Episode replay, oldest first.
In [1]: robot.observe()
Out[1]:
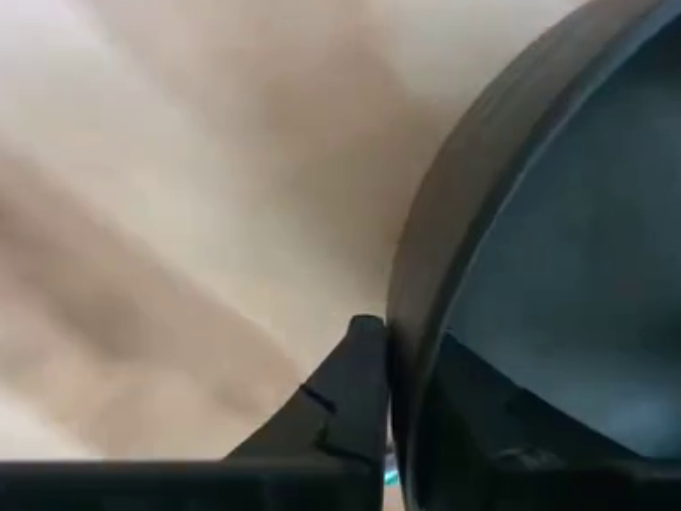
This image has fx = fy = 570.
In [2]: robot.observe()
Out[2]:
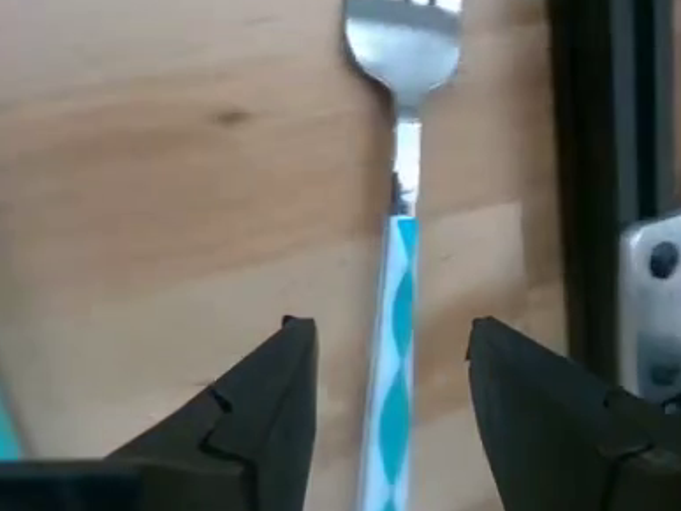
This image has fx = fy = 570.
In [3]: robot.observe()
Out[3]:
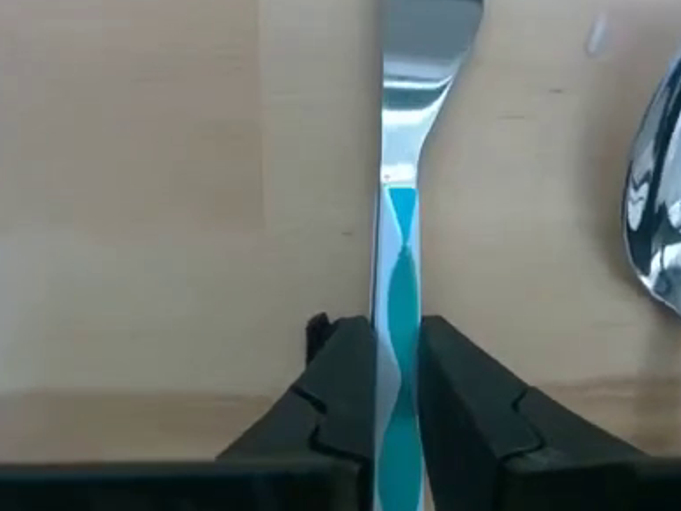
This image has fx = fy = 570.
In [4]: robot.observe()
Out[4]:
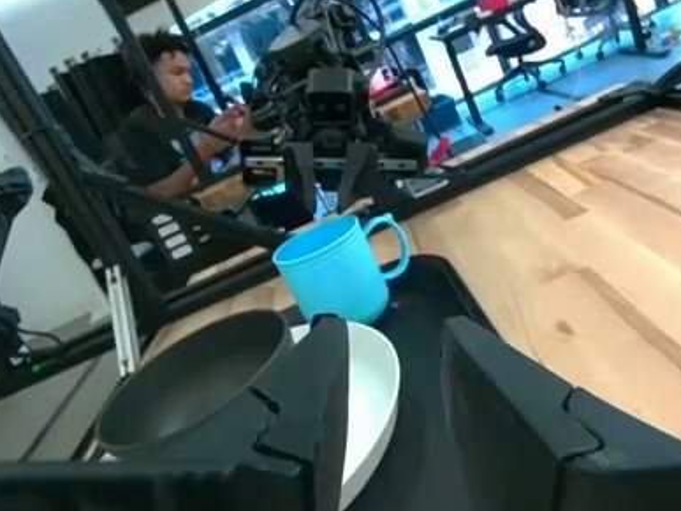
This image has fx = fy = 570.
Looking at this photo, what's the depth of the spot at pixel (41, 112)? 71 cm
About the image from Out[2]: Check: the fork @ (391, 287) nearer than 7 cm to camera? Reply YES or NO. NO
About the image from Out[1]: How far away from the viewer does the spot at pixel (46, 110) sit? 13 cm
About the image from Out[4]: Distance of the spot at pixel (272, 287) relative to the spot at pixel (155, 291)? 18 cm
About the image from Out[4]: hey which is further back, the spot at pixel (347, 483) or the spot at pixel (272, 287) the spot at pixel (272, 287)
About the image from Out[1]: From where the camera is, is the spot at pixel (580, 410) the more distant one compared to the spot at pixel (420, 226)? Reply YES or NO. YES
